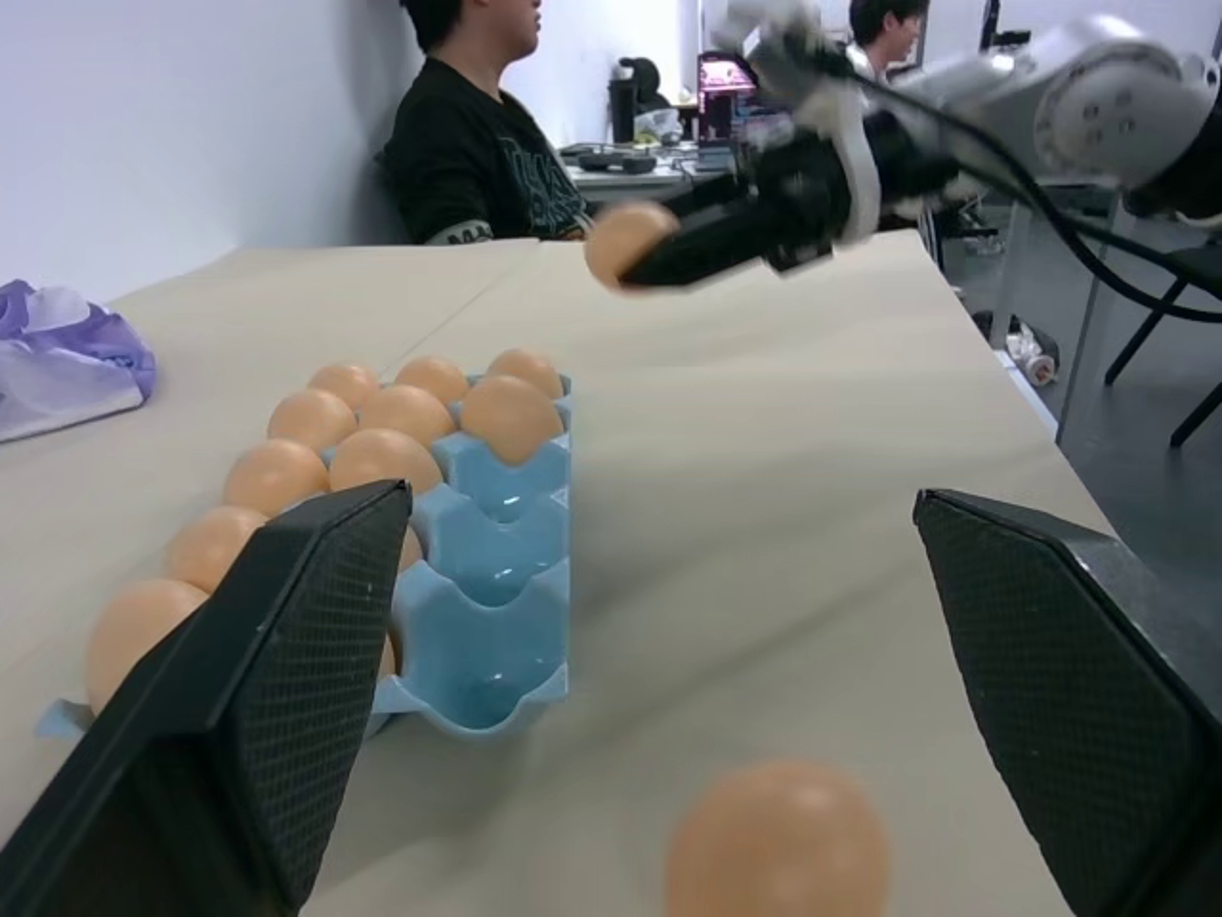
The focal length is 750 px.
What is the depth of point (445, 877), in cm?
17.4
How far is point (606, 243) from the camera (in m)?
0.299
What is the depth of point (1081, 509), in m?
0.303
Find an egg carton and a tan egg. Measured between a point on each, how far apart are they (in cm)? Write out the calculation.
Egg carton: pixel (485, 692), depth ~ 20.7 cm
Tan egg: pixel (787, 839), depth ~ 14.9 cm
Gap in the image plane ~ 7.1 cm
Depth gap = 20.7 - 14.9 = 5.8 cm
Distance = sqrt(gap in the image plane**2 + depth gap**2) = sqrt(7.1**2 + 5.8**2) = 9.2 cm
